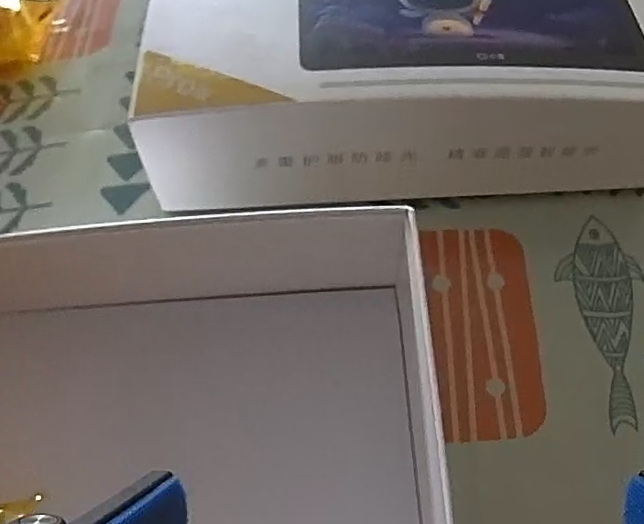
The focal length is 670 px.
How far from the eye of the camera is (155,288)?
285mm

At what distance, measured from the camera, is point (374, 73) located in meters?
0.271

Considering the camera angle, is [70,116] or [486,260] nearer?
[486,260]

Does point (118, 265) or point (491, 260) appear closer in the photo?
point (118, 265)

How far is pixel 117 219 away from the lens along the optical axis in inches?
12.90

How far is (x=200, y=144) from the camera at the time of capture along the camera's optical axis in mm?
281

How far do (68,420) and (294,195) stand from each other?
142 millimetres

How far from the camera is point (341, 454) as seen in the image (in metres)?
0.260

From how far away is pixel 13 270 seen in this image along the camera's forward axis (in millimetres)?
266

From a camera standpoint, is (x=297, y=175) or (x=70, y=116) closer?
(x=297, y=175)

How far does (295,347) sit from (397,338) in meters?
0.042

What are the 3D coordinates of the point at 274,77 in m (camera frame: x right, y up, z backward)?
(-0.020, 0.075, -0.271)

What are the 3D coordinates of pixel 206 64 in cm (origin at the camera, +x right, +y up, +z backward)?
(-4.9, 8.2, -27.7)

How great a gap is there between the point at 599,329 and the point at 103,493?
226 mm

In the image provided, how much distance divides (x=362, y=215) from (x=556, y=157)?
0.108 metres

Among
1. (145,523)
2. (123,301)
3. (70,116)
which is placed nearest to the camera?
(145,523)

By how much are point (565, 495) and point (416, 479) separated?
2.55 inches

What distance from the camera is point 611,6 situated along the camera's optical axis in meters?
0.294

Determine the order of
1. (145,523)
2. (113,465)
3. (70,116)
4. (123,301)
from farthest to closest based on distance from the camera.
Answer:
(70,116), (123,301), (113,465), (145,523)

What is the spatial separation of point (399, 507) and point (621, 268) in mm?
156

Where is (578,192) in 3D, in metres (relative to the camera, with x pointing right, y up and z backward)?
(0.127, 0.036, -0.327)

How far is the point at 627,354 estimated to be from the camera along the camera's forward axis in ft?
0.935

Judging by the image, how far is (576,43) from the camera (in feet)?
0.922
